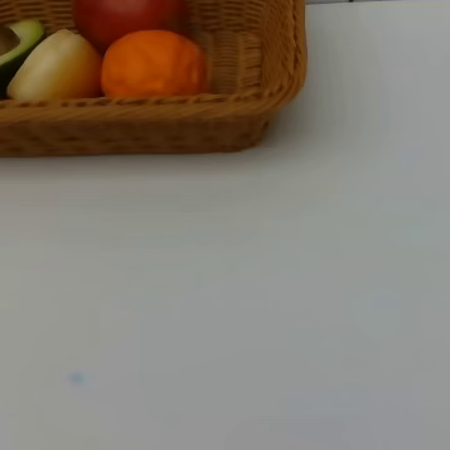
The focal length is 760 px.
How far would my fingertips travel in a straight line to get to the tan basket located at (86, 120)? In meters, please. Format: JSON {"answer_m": 0.378}
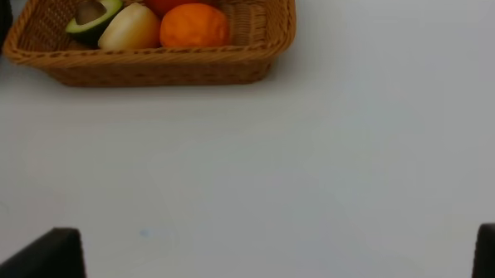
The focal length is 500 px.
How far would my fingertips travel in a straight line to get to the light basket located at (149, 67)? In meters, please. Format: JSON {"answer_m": 0.401}
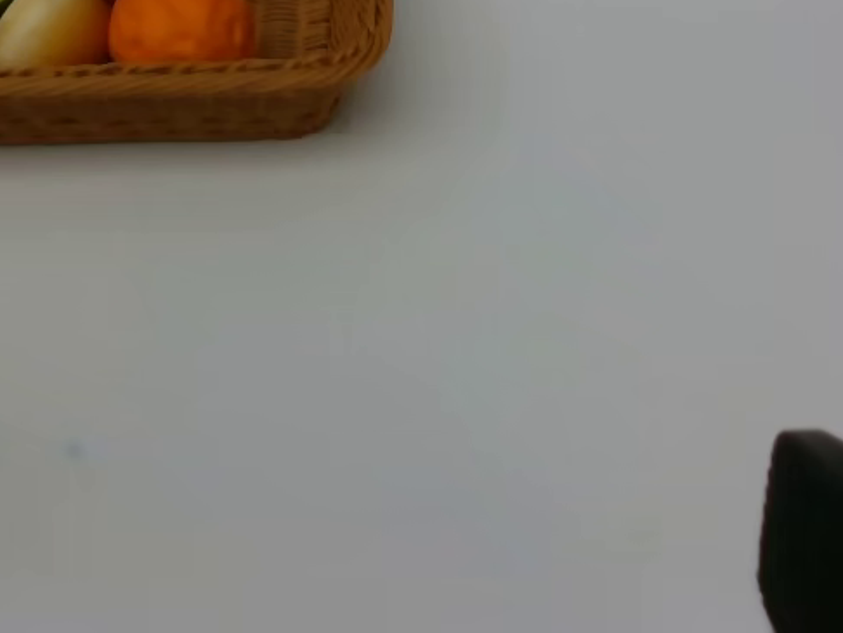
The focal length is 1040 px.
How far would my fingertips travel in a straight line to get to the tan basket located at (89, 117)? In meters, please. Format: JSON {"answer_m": 0.412}
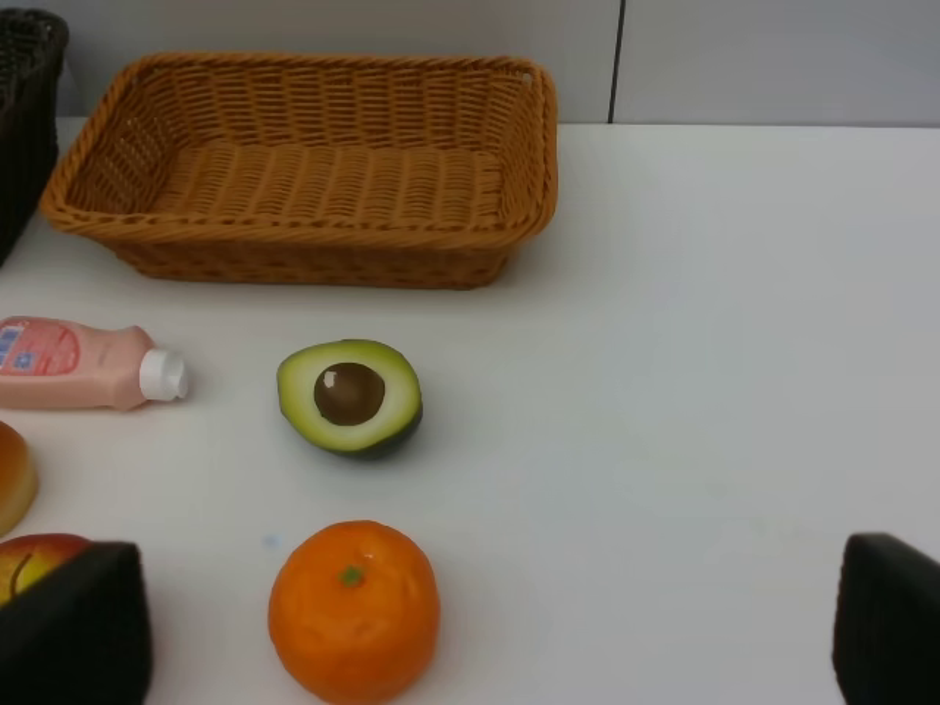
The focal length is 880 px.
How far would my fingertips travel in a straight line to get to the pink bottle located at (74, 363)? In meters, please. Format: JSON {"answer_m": 0.416}
